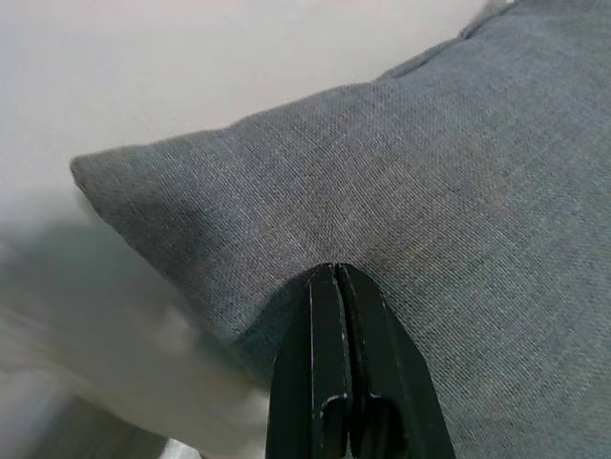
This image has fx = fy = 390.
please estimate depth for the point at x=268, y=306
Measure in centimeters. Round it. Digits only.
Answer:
10
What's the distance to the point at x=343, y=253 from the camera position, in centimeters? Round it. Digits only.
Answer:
10
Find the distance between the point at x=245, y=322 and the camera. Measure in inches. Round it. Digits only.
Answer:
4
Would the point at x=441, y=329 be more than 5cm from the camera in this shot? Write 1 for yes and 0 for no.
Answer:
1
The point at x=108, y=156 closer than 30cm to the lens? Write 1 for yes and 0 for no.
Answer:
1
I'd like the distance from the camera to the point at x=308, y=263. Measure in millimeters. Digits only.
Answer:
102
